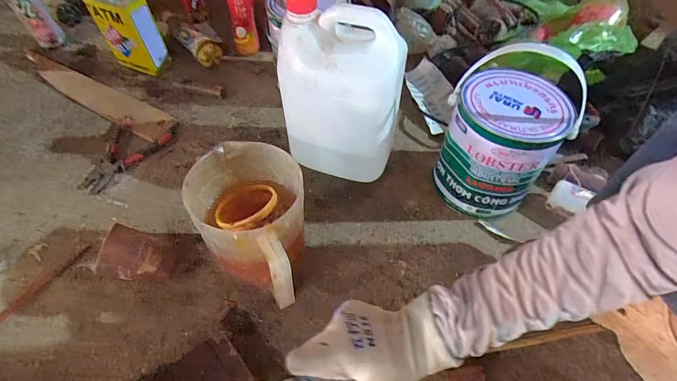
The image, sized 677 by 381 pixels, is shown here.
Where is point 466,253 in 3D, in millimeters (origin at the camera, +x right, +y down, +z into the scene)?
(208, 102, 608)

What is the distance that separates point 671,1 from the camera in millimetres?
1322

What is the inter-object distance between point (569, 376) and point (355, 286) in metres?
0.31

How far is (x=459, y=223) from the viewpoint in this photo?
0.64 m

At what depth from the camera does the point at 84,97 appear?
2.737 ft

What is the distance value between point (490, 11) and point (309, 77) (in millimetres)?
609

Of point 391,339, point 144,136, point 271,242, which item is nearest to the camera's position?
point 391,339

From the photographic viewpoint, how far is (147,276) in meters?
0.56

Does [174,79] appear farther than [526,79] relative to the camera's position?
Yes

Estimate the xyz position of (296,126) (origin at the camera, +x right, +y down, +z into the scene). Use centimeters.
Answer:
(-6.8, -10.4, 60.3)

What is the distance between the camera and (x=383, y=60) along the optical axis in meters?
0.52

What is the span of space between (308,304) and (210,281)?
0.520ft

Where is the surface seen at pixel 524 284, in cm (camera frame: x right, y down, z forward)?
(16.0, 8.1, 32.1)

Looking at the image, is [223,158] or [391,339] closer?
[391,339]

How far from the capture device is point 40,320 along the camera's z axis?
1.775 feet

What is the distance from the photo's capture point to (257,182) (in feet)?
1.72

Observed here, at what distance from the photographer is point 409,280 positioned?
582 mm

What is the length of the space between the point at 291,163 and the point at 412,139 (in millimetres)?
376

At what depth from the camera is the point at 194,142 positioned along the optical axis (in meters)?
0.76

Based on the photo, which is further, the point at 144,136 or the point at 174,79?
the point at 174,79

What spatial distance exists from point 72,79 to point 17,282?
1.697 feet

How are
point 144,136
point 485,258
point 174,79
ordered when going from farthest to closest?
point 174,79 > point 144,136 > point 485,258

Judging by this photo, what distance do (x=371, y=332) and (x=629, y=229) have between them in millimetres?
223
